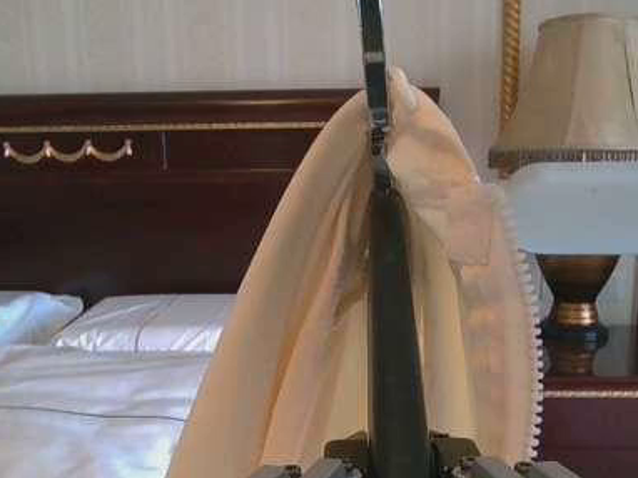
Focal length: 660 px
The actual distance between the surface at (149,50) and the surface at (136,109) is close to 0.6 feet.
The actual distance between the surface at (445,24) and the surface at (147,34) is close to 2.6 feet.
The actual distance between the surface at (632,79) and the surface at (179,310) is close to 3.7 feet.
By my estimate, the surface at (136,109) is 5.8 feet from the camera.
The surface at (147,34) sits 6.0 feet from the camera.
